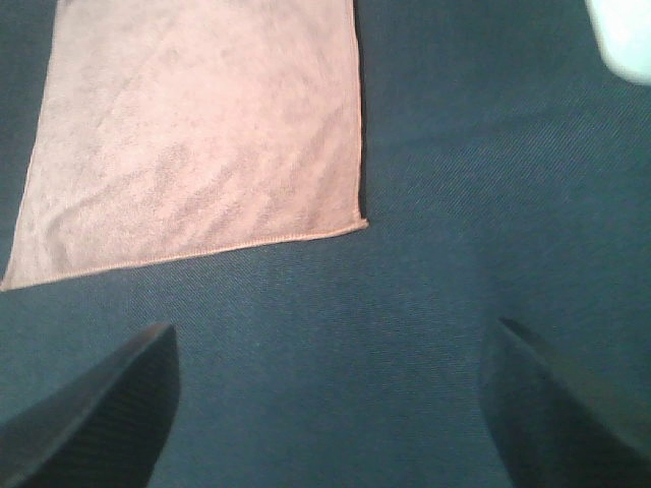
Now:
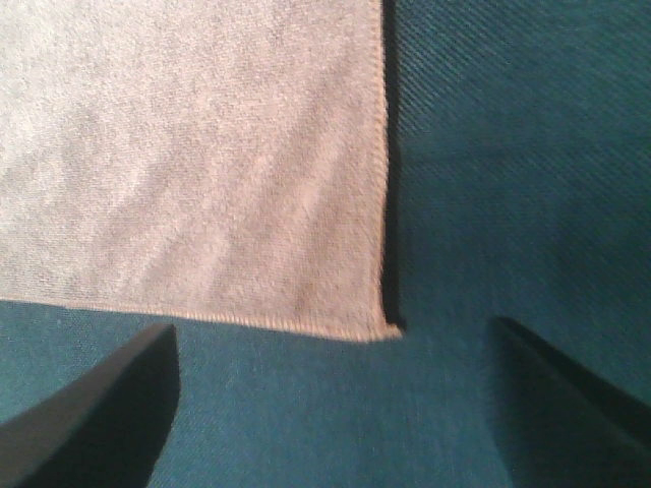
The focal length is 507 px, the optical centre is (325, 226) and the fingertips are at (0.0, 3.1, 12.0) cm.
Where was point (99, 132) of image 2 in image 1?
[187, 155]
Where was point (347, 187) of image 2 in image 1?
[341, 160]
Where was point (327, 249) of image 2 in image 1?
[328, 191]
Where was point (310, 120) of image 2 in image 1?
[322, 133]
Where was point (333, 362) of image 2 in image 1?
[328, 251]
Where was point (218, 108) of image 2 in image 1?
[269, 134]
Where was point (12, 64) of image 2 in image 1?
[127, 126]
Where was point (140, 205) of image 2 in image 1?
[210, 190]
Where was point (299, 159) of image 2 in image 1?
[315, 151]
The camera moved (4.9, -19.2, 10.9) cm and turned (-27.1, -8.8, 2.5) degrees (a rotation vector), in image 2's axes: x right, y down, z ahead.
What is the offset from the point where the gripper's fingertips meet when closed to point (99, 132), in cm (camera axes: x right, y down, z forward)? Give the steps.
Same point in image 1: (187, 155)
Lens distortion: small
Without the rotation = (187, 155) rotated by (27.1, 8.8, -2.5) degrees = (241, -116)
Parallax in y = -116 − 132 = -248 px
Pixels from centre = -116 − 226 = -342 px
Depth = (focal length × move down − pixels from centre × move ahead) ÷ parallax = (507 × (-19.2) − (-342) × 10.9) ÷ (-248) = (-9734.4 − (-3727.8)) ÷ (-248) = -6006.6 ÷ (-248) = 24.2 cm
Right of the camera = (x − centre x) × depth ÷ focal length = (99 − 325) × 24.2 ÷ 507 = -10.8 cm
Down from the camera = (y − centre y) × depth ÷ focal length = (132 − 226) × 24.2 ÷ 507 = -4.5 cm
From the fingertips = (right, down, depth) − fingertips = (-10.8, -4.5, 24.2) − (0.0, 3.1, 12.0) = (-10.8, -7.6, 12.2) cm
Between the fingers? no
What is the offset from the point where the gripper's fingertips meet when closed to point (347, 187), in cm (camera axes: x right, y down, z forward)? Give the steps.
Same point in image 1: (341, 160)
Lens distortion: small
Without the rotation = (341, 160) rotated by (27.1, 8.8, -2.5) degrees = (423, -130)
Parallax in y = -130 − 187 = -317 px
Pixels from centre = -130 − 226 = -356 px
Depth = (focal length × move down − pixels from centre × move ahead) ÷ parallax = (507 × (-19.2) − (-356) × 10.9) ÷ (-317) = (-9734.4 − (-3880.4)) ÷ (-317) = -5854 ÷ (-317) = 18.5 cm
Right of the camera = (x − centre x) × depth ÷ focal length = (347 − 325) × 18.5 ÷ 507 = 0.8 cm
Down from the camera = (y − centre y) × depth ÷ focal length = (187 − 226) × 18.5 ÷ 507 = -1.4 cm
From the fingertips = (right, down, depth) − fingertips = (0.8, -1.4, 18.5) − (0.0, 3.1, 12.0) = (0.8, -4.5, 6.5) cm
Between the fingers? no
